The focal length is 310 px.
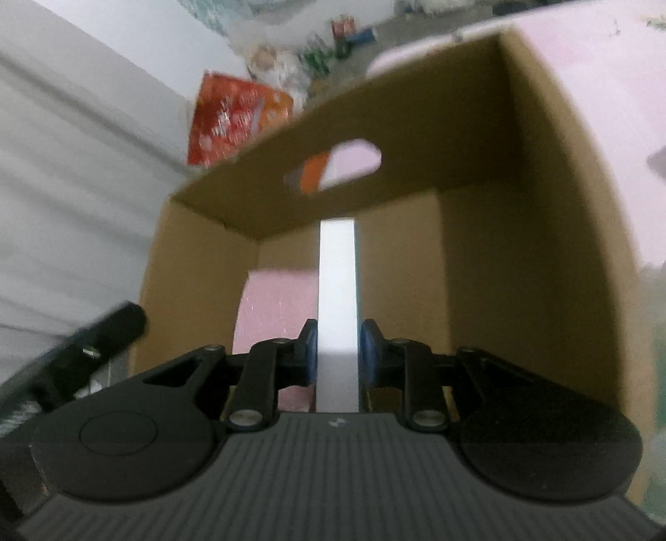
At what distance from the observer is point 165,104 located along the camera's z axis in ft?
3.961

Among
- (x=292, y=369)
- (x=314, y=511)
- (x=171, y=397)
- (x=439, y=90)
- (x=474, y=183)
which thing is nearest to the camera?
(x=314, y=511)

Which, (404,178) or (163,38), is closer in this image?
(404,178)

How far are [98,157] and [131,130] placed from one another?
1.032 feet

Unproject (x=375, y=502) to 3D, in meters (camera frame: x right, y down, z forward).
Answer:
(0.006, 0.036, 0.037)

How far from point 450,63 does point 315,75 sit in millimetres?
1477

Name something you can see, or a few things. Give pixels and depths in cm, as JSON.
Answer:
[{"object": "thin white pack", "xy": [337, 299], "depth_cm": 12.9}]

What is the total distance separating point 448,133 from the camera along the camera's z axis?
0.175 meters

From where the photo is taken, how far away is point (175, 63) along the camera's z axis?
1.056m

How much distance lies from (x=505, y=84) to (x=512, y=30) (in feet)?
0.113

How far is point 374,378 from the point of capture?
96 mm

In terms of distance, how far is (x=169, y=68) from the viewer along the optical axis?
106.5 cm

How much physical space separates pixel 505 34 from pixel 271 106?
1455 millimetres

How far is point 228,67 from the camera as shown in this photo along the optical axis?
1.178 m

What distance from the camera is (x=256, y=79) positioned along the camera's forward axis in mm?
1291

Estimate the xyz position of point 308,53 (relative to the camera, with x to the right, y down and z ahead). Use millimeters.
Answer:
(-149, -1026, 1243)

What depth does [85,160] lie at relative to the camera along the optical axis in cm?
86.3

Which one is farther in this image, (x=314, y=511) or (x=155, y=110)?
(x=155, y=110)
